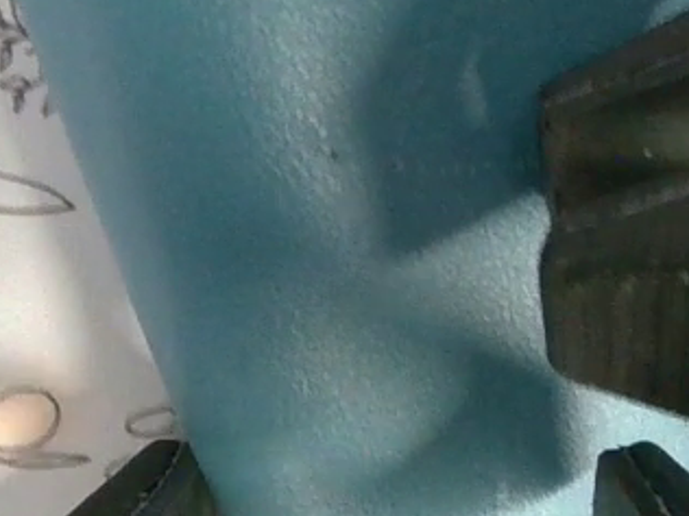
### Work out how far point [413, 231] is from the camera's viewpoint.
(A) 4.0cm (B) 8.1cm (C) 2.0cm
B

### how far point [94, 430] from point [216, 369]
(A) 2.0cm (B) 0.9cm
A

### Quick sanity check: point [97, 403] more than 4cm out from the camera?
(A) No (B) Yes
B

